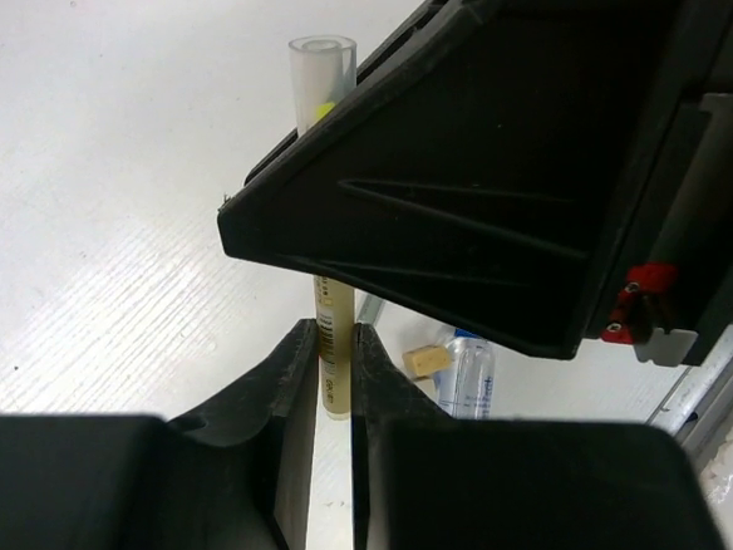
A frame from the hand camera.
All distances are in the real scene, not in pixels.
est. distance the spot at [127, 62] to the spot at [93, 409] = 22.7 cm.
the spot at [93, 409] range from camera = 29.4 cm.
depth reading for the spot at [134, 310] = 30.4 cm.
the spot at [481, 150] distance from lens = 8.3 cm.
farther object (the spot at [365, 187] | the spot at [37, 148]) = The spot at [37, 148].
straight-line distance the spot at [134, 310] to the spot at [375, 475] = 29.6 cm.
